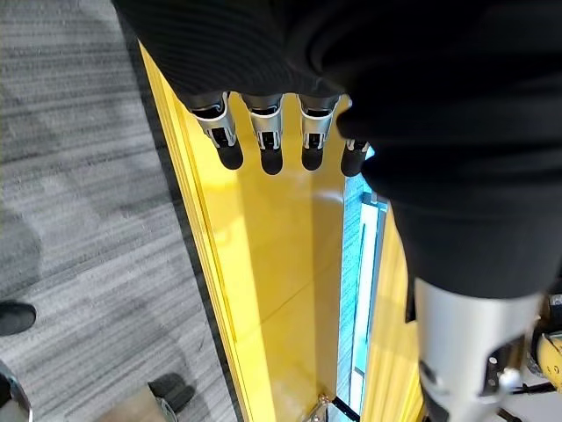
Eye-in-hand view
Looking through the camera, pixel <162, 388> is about 77.7 cm away.
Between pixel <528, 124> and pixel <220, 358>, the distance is 102.2 cm.
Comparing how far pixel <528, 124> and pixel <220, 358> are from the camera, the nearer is pixel <528, 124>.
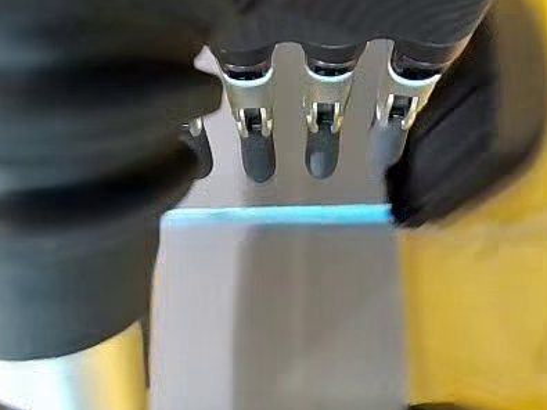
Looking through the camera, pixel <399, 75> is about 14.6 cm away.
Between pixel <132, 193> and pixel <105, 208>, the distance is 0.4 cm.
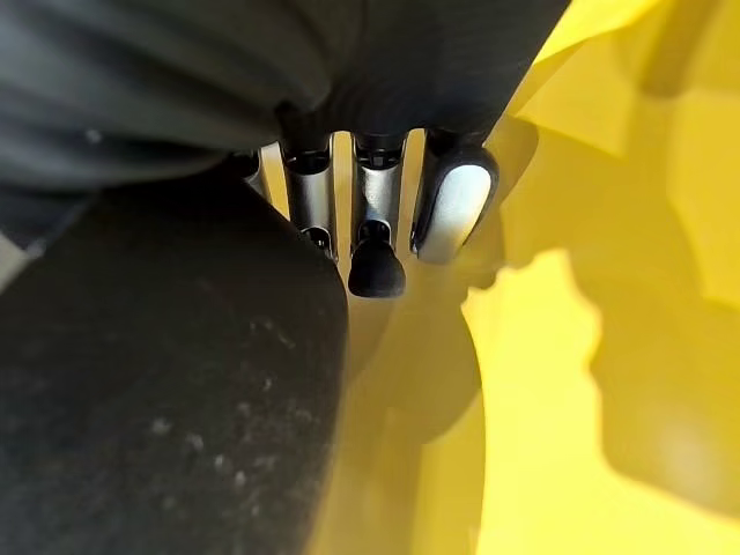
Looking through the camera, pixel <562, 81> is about 14.5 cm away.
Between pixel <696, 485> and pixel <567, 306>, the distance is 6.2 cm.
